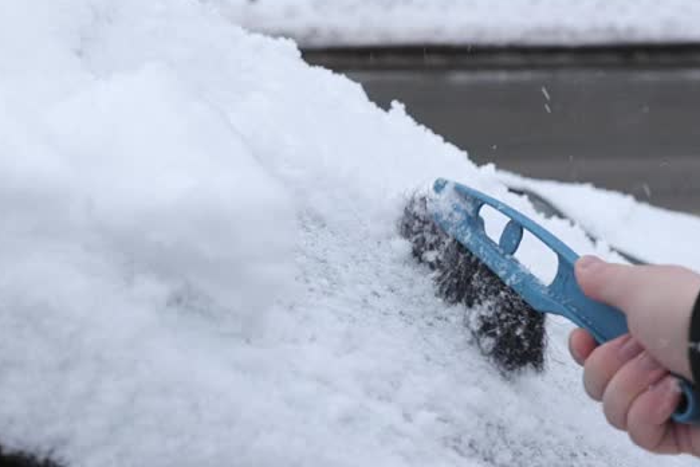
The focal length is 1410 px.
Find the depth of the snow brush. 123.8 cm
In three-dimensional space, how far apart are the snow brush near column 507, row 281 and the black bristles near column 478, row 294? 4.4 cm
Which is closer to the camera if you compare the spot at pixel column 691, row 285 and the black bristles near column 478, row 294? the spot at pixel column 691, row 285
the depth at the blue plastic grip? 122.7 cm
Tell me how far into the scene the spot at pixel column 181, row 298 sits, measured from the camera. 101.6 cm
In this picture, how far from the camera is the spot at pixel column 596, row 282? 113.3 cm
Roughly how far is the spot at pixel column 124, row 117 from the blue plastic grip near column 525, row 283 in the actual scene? 38.9 cm
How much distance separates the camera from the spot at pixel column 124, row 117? 104.3 cm
